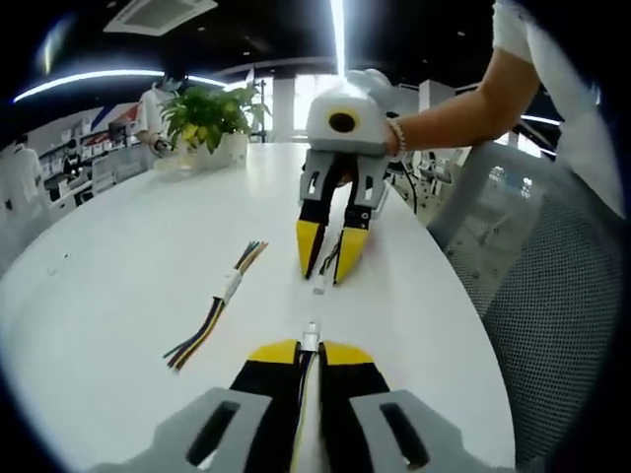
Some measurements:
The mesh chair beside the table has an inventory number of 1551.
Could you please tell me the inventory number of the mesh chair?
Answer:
It is 1551.
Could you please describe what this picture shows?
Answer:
A wide-angle view over a white table shows a yellow-tipped gripper in the foreground holding a thin cable with a white connector, facing a second gripper held by a person, with a bundle of coloured wires lying nearby.
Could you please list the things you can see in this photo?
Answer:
I can see two grippers with yellow-tipped fingers, coloured wires with white connectors, a white table, a leafy green plant, a mesh chair, ceiling lights and people in the room.
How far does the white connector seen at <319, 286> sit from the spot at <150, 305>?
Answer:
15.5 cm
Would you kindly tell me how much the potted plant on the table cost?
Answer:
I'm sorry, but the plant's price can't be told from the photo.
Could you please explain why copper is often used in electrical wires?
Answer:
Copper is often used because it conducts electricity very well and bends easily without breaking.
